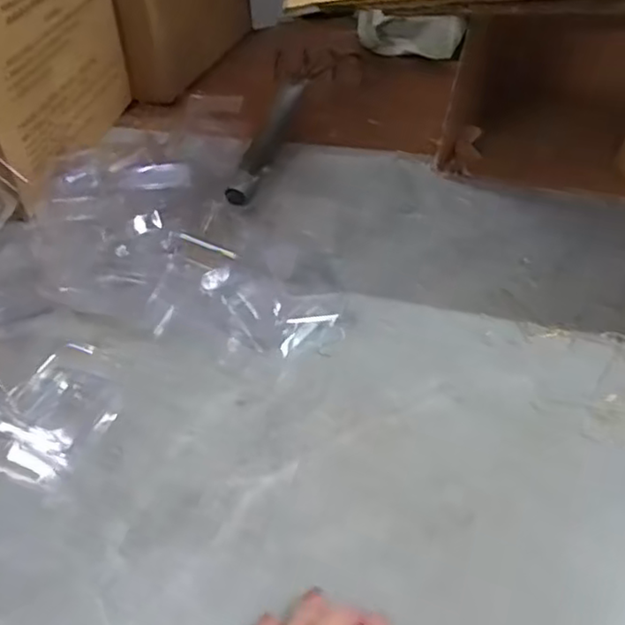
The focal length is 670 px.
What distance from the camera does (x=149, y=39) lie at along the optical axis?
0.80 meters

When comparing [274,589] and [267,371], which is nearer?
[274,589]

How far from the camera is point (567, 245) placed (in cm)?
61.2

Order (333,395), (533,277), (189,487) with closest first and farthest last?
(189,487), (333,395), (533,277)

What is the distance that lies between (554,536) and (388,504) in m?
0.09

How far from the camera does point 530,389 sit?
495mm

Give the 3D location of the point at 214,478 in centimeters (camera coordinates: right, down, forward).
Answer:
(-6.7, 10.9, 44.6)

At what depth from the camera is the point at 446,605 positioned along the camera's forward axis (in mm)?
392

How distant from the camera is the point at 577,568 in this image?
1.342 ft

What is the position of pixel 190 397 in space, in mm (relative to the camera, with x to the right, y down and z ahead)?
(-93, 63, 499)

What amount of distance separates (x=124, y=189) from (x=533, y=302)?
37.5 centimetres

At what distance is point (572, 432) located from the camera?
46.9 cm

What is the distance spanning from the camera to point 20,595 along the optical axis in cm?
39.4

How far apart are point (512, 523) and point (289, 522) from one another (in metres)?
0.13

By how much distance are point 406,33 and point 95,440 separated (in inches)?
27.50

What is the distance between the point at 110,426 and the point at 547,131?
0.56 m

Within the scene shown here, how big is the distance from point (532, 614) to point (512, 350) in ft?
0.62

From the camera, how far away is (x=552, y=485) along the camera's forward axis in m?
0.45

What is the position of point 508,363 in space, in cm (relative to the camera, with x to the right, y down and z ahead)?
(13.8, 3.5, 51.2)

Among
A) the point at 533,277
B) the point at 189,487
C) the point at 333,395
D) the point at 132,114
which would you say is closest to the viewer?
the point at 189,487

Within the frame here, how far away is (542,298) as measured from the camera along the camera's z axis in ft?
1.84

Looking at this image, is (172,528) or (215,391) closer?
(172,528)

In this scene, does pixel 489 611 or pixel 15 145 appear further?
pixel 15 145
